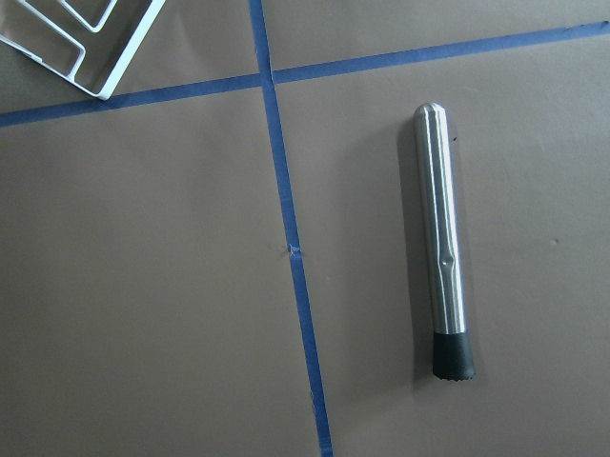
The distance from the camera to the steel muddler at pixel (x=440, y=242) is 0.34 meters.
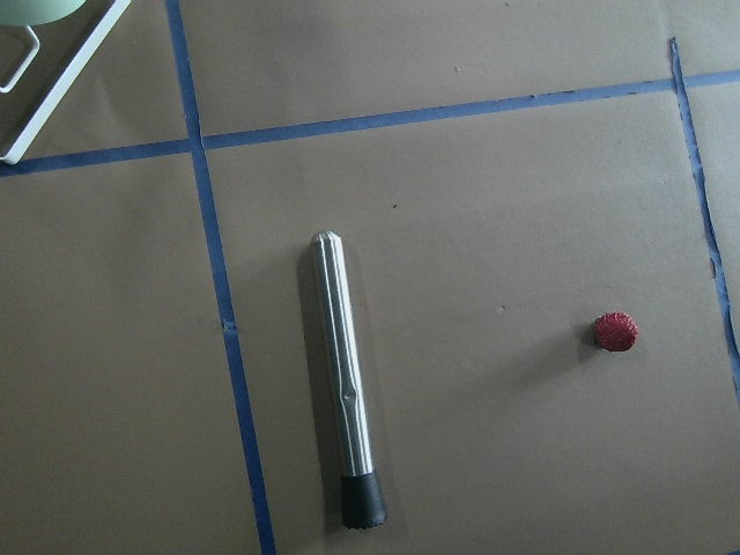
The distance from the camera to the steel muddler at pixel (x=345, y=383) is 0.38 meters.
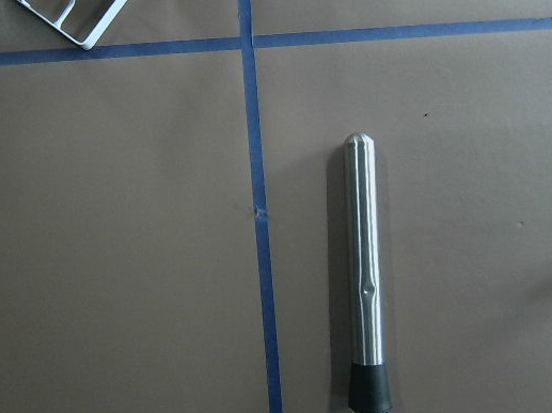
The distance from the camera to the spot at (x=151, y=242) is 0.38 meters.
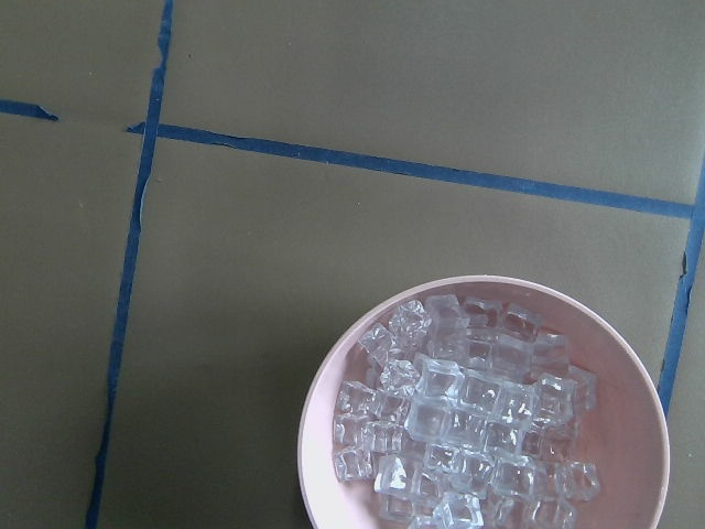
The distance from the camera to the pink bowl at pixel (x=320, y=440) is 0.31 meters.
